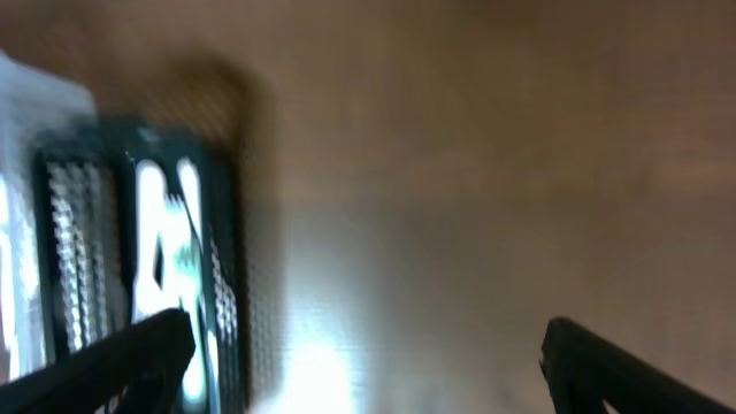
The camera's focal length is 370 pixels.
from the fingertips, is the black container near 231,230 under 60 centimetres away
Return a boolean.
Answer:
true
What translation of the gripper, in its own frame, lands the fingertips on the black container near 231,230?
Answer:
left by 11.8 centimetres, down by 8.5 centimetres and forward by 21.6 centimetres
